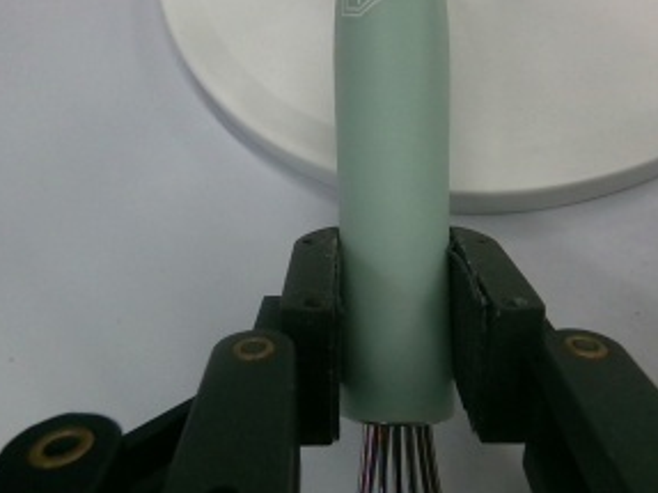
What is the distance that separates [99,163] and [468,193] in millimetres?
114

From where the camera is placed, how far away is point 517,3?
0.430ft

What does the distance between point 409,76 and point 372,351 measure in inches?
1.97

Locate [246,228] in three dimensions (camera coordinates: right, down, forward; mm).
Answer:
(-23, -5, 143)

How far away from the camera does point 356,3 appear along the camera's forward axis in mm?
92

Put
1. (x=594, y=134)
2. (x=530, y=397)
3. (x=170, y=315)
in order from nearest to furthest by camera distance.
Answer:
(x=530, y=397) → (x=594, y=134) → (x=170, y=315)

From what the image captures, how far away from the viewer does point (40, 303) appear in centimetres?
15.2

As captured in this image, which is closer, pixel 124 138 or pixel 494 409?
pixel 494 409

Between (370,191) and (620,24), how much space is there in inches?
3.47

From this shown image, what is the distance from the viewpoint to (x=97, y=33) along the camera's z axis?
0.177 meters

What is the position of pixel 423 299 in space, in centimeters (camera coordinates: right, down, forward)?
(1.7, 1.0, 8.9)

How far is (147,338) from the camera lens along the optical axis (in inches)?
5.52

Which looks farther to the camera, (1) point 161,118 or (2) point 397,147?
(1) point 161,118

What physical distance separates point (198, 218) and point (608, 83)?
0.378 feet

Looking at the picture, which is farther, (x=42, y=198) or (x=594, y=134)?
(x=42, y=198)

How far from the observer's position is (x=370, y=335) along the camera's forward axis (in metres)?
0.089

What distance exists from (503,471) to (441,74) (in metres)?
0.087

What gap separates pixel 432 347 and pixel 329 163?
0.060 meters

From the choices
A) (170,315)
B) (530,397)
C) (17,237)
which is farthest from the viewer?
(17,237)

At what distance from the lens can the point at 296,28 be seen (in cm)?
14.4

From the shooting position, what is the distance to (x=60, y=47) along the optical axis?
0.587 ft

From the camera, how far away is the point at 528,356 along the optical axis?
72 mm

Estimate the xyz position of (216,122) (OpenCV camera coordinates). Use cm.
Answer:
(-3.4, -3.8, 15.5)
